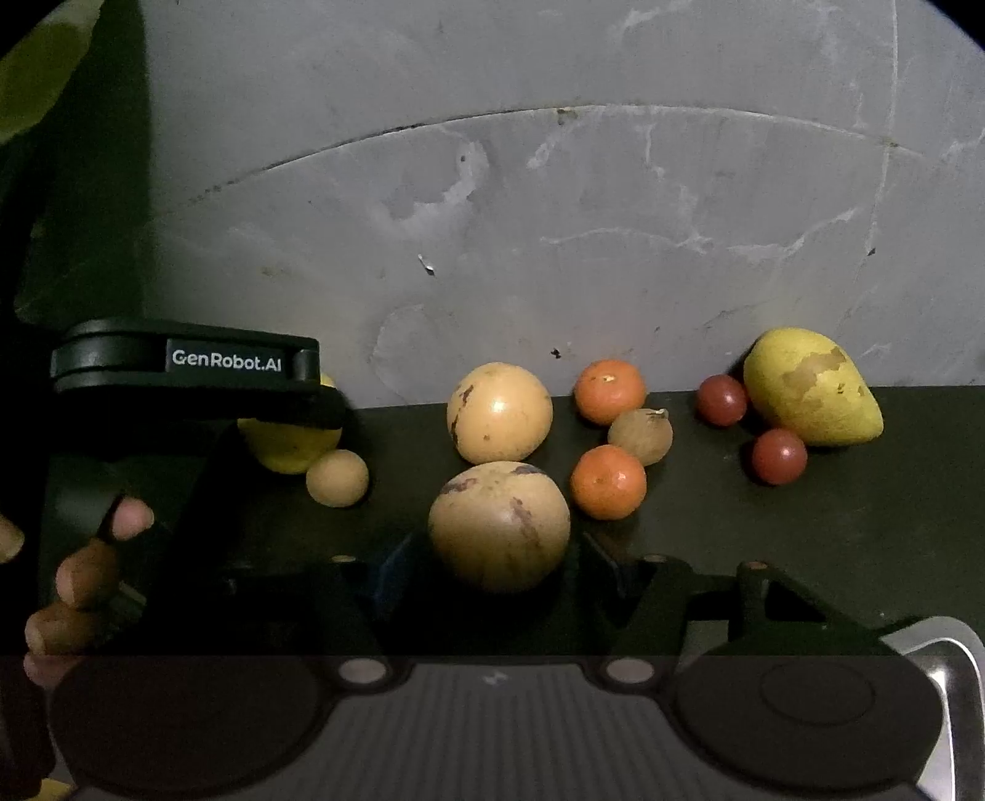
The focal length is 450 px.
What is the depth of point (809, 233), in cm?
14.5
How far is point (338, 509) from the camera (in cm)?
20.0
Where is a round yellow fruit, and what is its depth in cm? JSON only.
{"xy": [500, 410], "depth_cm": 18.5}
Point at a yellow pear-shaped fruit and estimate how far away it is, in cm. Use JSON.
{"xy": [805, 385], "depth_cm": 15.0}
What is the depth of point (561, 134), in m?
0.139
